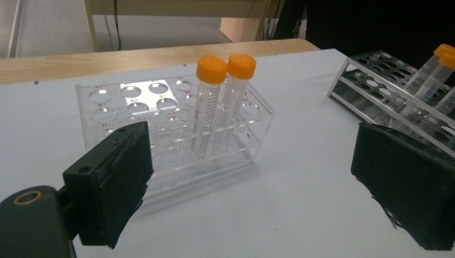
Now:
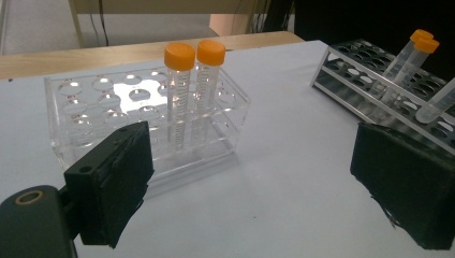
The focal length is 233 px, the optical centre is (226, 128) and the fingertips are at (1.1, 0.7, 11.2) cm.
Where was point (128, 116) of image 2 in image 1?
[155, 125]
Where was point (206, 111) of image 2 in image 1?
[231, 122]
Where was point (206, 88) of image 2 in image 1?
[232, 99]
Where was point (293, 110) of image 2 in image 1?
[310, 120]
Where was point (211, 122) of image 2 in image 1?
[233, 132]
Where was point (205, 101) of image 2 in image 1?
[230, 112]
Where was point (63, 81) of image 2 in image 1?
[93, 88]
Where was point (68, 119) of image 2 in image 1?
[99, 128]
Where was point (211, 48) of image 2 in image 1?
[242, 62]
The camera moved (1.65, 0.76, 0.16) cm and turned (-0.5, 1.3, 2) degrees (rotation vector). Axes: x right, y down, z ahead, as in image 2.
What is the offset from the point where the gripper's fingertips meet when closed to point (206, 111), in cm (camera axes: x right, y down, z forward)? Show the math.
Same point in image 1: (231, 122)
Lens distortion: small
With the camera's turn undone = (231, 122) rotated by (0.5, -1.3, -2) degrees = (225, 120)
Disparity in x = 225 - 206 = 19 px
Pixels from centre = 225 - 226 = -1 px
Depth = (focal length × move right - pixels from centre × move ahead) / disparity = (233 × 1.65 - (-1) × 0.16) / 19 = (384.45 - (-0.16)) / 19 = 384.61 / 19 = 20.2 cm
Right of the camera = (x - centre x) × depth / focal length = (206 - 226) × 20.2 / 233 = -1.7 cm
Down from the camera = (y - centre y) × depth / focal length = (111 - 128) × 20.2 / 233 = -1.5 cm
Offset = (right, down, depth) - fingertips = (-1.7, -1.5, 20.2) - (1.1, 0.7, 11.2) = (-2.8, -2.2, 9.0) cm
Between the fingers? no
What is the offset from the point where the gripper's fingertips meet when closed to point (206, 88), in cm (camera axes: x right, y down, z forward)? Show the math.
Same point in image 1: (232, 99)
Lens distortion: small
With the camera's turn undone = (232, 99) rotated by (0.5, -1.3, -2) degrees = (226, 97)
Disparity in x = 226 - 206 = 20 px
Pixels from centre = 226 - 226 = 0 px
Depth = (focal length × move right - pixels from centre × move ahead) / disparity = (233 × 1.65 - 0 × 0.16) / 20 = (384.45 - 0) / 20 = 384.45 / 20 = 19.2 cm
Right of the camera = (x - centre x) × depth / focal length = (206 - 226) × 19.2 / 233 = -1.6 cm
Down from the camera = (y - centre y) × depth / focal length = (88 - 128) × 19.2 / 233 = -3.3 cm
Offset = (right, down, depth) - fingertips = (-1.6, -3.3, 19.2) - (1.1, 0.7, 11.2) = (-2.7, -4.0, 8.0) cm
Between the fingers? no
